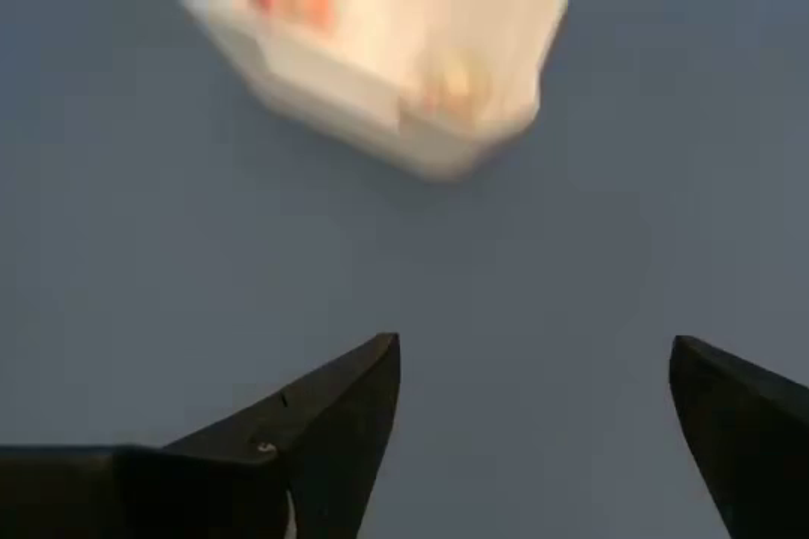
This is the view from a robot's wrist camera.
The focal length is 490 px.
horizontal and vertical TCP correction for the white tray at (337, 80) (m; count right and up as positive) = [-0.077, +0.064]
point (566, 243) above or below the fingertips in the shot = above
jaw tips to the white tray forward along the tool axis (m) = 0.153
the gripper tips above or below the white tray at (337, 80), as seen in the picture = below
